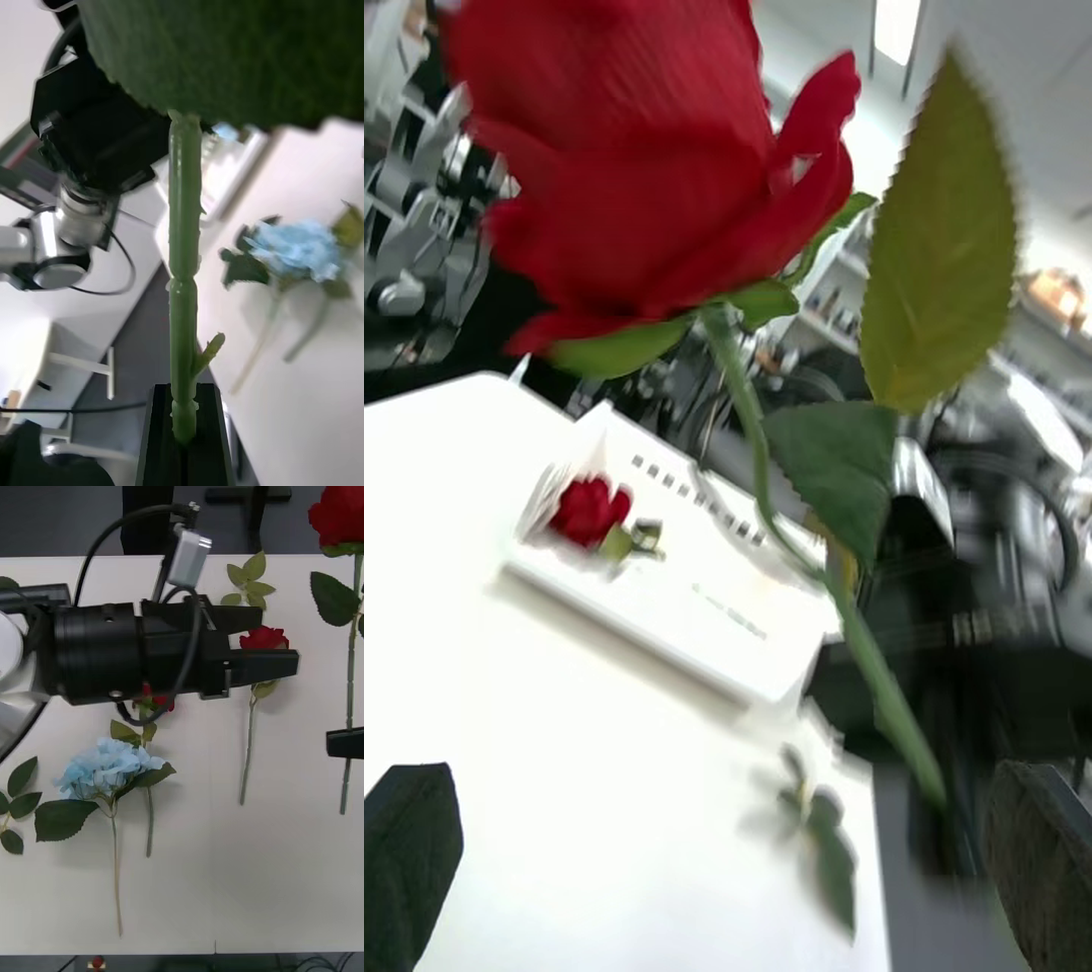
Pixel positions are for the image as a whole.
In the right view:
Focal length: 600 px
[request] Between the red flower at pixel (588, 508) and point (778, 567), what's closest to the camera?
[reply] The nearer one is the red flower at pixel (588, 508).
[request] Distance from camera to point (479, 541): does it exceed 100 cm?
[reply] nope
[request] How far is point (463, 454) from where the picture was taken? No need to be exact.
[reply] 73 cm from the camera.
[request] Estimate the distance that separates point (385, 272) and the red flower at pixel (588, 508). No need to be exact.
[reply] Somewhere around 194 cm.
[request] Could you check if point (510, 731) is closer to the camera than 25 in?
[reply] yep
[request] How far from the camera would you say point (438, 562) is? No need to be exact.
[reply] Its depth is about 56 cm.
